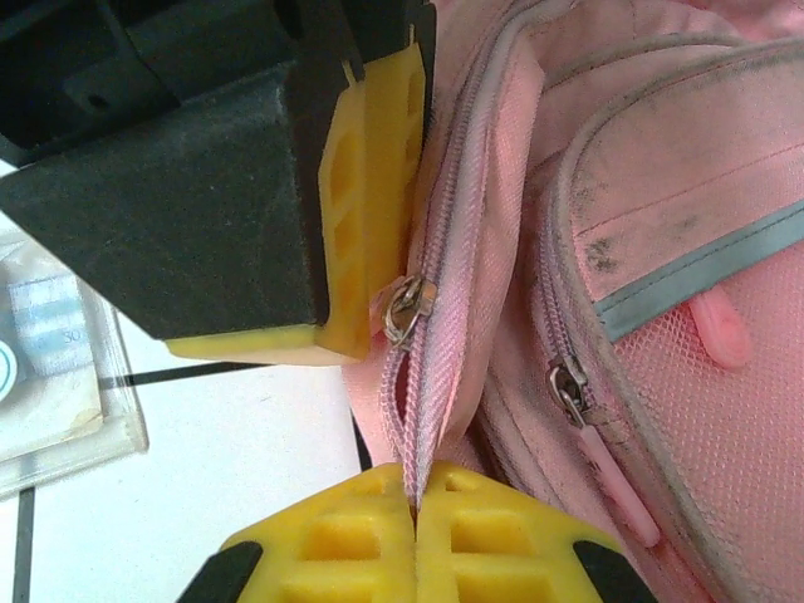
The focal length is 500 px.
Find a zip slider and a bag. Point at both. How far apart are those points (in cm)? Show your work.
Zip slider: pixel (565, 388), depth ≈ 10.8 cm
Bag: pixel (596, 317), depth ≈ 10.6 cm
Gap across the image ≈ 1.7 cm
Depth gap = 10.8 − 10.6 = 0.2 cm
Total distance = √(gap across the image² + depth gap²) = √(1.7² + 0.2²) = 1.7 cm
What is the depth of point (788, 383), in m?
0.12
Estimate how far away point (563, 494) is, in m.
0.10
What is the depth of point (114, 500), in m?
0.15
